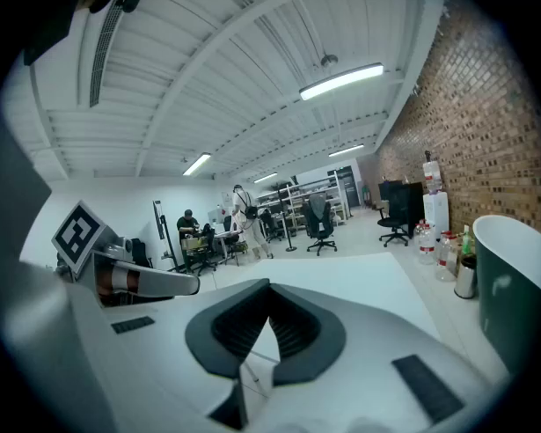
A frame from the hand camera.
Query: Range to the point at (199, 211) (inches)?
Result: The point at (199, 211) sits about 147.2 in away.
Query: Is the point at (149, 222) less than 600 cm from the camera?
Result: yes
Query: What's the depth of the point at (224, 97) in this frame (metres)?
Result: It's 1.465 m away.
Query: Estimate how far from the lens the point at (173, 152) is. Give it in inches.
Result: About 94.0 in.
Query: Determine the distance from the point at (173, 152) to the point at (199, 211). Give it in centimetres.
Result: Best guess: 186.3 cm.
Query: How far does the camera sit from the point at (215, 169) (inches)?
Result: Somewhere near 159.7 in.
